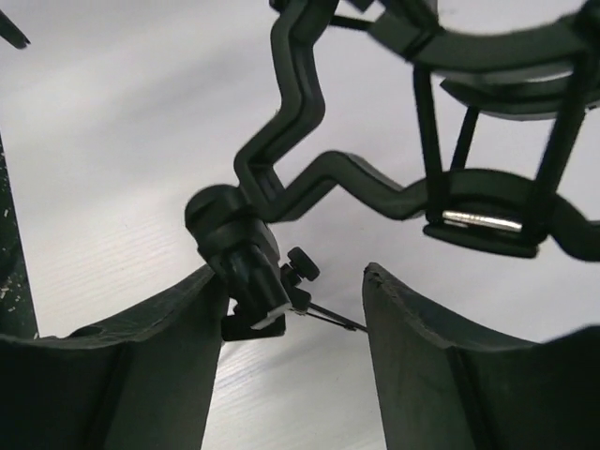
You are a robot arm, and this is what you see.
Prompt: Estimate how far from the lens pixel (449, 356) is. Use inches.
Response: I'd estimate 2.4 inches.

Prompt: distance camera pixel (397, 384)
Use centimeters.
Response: Somewhere near 9.5 centimeters.

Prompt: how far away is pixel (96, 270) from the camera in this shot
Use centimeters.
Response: 28.3 centimeters.

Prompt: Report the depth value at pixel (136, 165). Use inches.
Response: Pixel (136, 165) sits about 12.2 inches away.

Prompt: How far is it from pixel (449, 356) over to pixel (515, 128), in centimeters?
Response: Just about 31.5 centimeters.

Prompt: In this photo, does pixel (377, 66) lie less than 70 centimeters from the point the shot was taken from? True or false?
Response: True.

